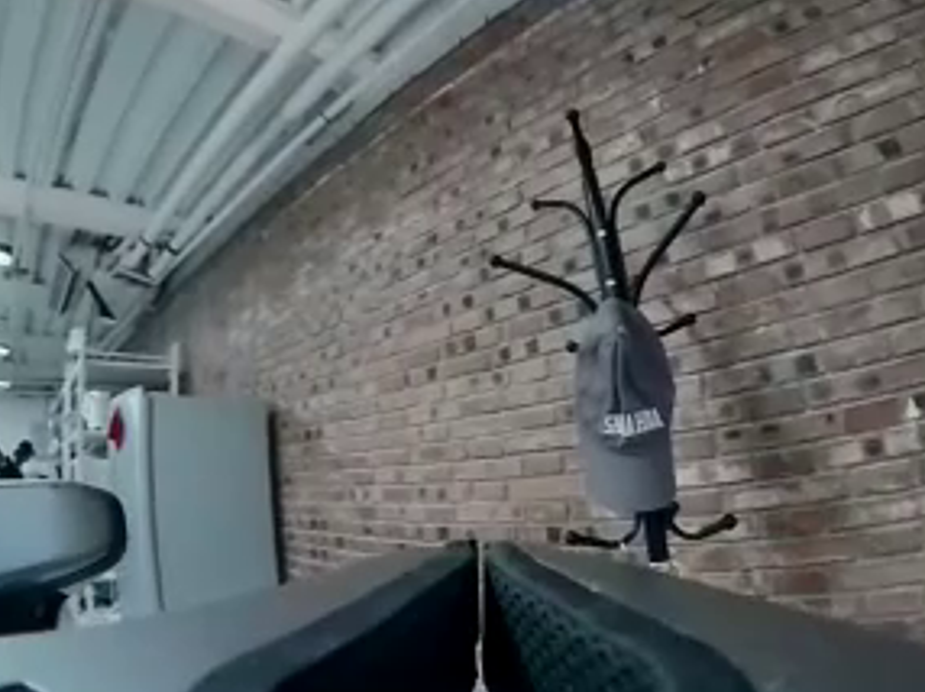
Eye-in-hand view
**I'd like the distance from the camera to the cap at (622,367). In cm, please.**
61.2 cm.

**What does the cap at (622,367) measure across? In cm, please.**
12.5 cm.

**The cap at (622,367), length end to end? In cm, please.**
28.7 cm.

